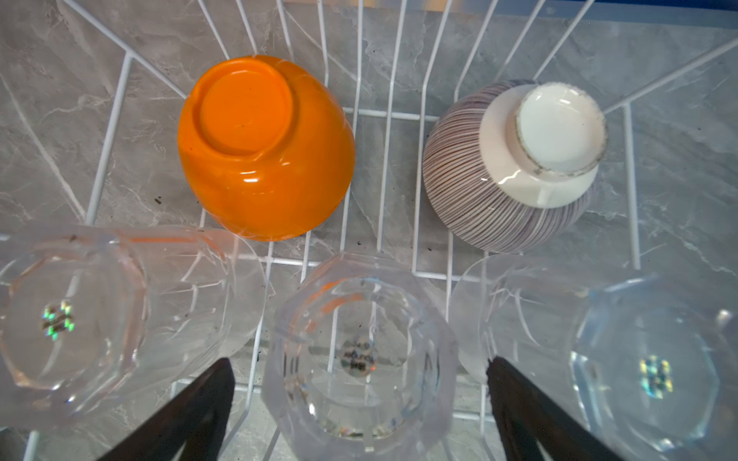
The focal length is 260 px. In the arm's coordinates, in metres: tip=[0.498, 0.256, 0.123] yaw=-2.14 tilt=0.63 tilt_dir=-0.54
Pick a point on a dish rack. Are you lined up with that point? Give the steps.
Dish rack: at (482, 417)
Where the gripper would land if lowered straight down: (360, 317)
Offset right in the picture ~ 0.090 m
Offset up in the picture ~ -0.066 m
Picture right, in the arm's axes = (cos(yaw), sin(yaw)) = (cos(-2.14), sin(-2.14)) = (-0.539, -0.842)
Picture up, in the arm's axes = (-sin(yaw), cos(yaw)) = (0.842, -0.539)
Move = offset right * picture right + offset up * picture up = 0.090 * (-0.539, -0.842) + (-0.066) * (0.842, -0.539) = (-0.104, -0.040) m
New position = tip + move = (0.498, 0.256) + (-0.104, -0.040) = (0.394, 0.216) m
Length of the move = sqrt((-0.104)**2 + (-0.040)**2) = 0.111 m
Lined up (within 0.02 m)? 0.111 >= 0.02, so no
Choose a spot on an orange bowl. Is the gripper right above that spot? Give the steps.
Orange bowl: at (265, 138)
Where the gripper would land if lowered straight down: (360, 317)
Offset right in the picture ~ -0.049 m
Offset up in the picture ~ 0.098 m
Picture right, in the arm's axes = (cos(yaw), sin(yaw)) = (cos(-2.14), sin(-2.14)) = (-0.539, -0.842)
Picture up, in the arm's axes = (-sin(yaw), cos(yaw)) = (0.842, -0.539)
Move = offset right * picture right + offset up * picture up = -0.049 * (-0.539, -0.842) + 0.098 * (0.842, -0.539) = (0.109, -0.012) m
New position = tip + move = (0.498, 0.256) + (0.109, -0.012) = (0.607, 0.244) m
Length of the move = sqrt(0.109**2 + (-0.012)**2) = 0.110 m
Lined up (within 0.02 m)? 0.110 >= 0.02, so no
